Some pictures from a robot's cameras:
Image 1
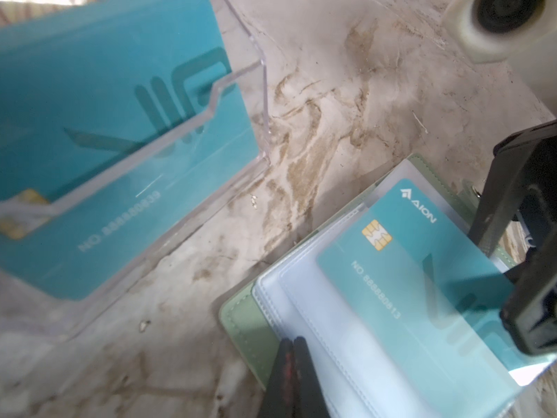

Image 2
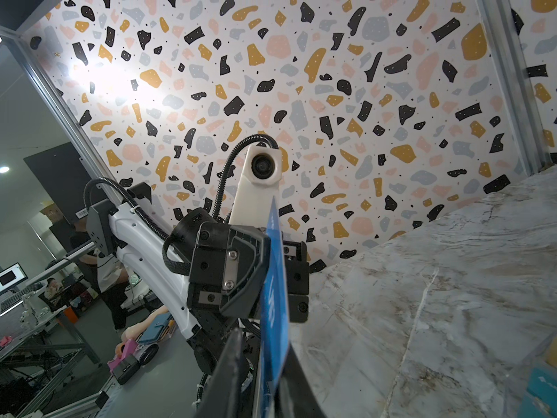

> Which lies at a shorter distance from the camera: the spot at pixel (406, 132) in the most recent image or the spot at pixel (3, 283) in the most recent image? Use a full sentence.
Between the spot at pixel (406, 132) in the most recent image and the spot at pixel (3, 283) in the most recent image, the one that comes first in depth is the spot at pixel (406, 132) in the most recent image.
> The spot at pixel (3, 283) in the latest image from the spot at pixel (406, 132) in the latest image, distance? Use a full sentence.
distance from the spot at pixel (3, 283) in the latest image to the spot at pixel (406, 132) in the latest image is roughly 3989 millimeters
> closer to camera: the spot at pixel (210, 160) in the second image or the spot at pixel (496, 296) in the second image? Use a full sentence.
The nearer to the camera, of the spot at pixel (210, 160) in the second image and the spot at pixel (496, 296) in the second image, is the spot at pixel (496, 296) in the second image.
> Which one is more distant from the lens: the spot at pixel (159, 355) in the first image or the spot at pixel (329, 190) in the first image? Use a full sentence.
From the camera's viewpoint, the farther of the spot at pixel (159, 355) in the first image and the spot at pixel (329, 190) in the first image is the spot at pixel (329, 190) in the first image.
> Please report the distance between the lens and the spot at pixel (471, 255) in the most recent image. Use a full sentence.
The spot at pixel (471, 255) in the most recent image is at a depth of 465 millimeters.
